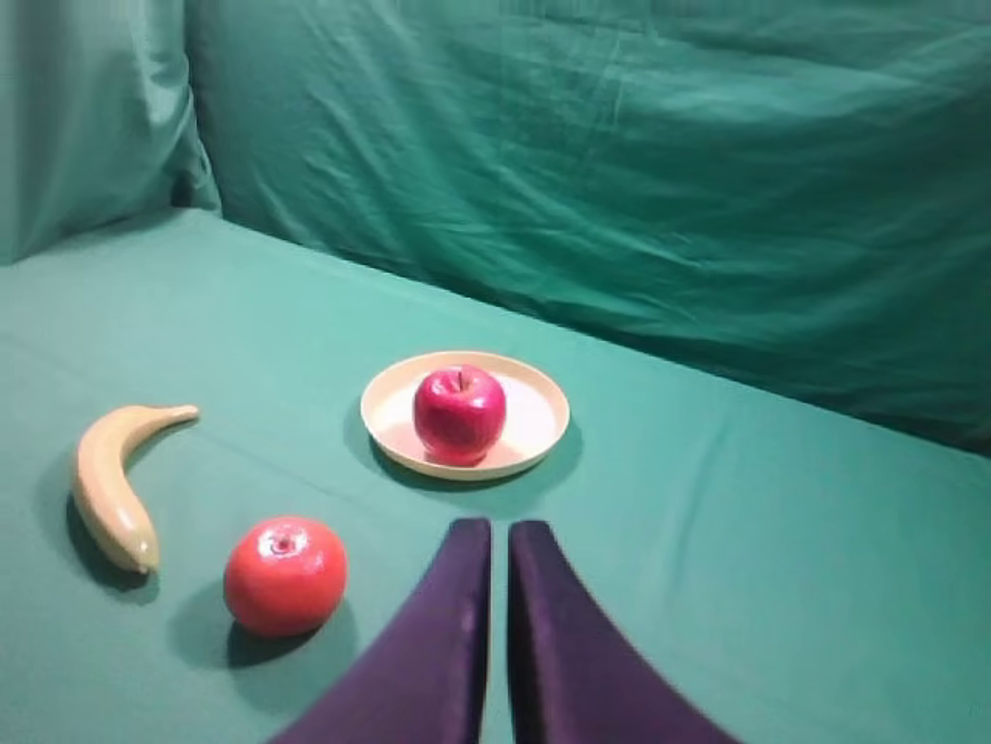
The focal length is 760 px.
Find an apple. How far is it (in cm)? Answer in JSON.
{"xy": [460, 409], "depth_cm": 60.2}
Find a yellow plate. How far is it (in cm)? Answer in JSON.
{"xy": [533, 431], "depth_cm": 68.6}
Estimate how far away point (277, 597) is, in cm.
46.6
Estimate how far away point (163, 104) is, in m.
1.012
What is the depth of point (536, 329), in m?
0.862
